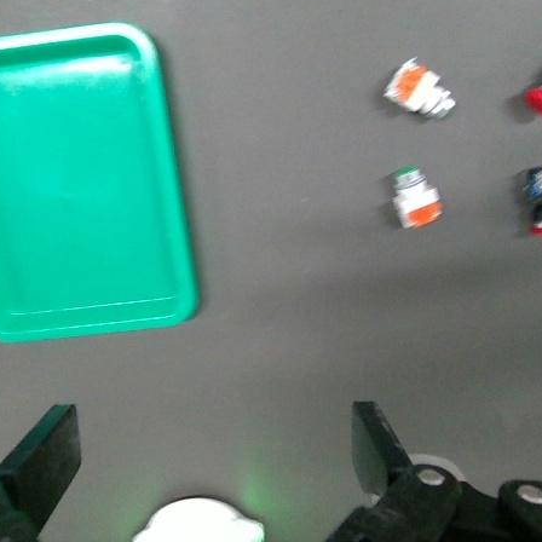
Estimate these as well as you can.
| the green-tipped buttons sideways correction (millimeters) | 193 to the right |
| the green tray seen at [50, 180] lateral offset from the jaws (millimeters) | 213 to the left |
| TCP to the green tray along tool axis (millimeters) | 377 |
| Image-frame vertical shift to point the jaws at the green-tipped buttons | up |
| remaining stroke from the jaw tips to the green-tipped buttons (millimeters) | 356 |
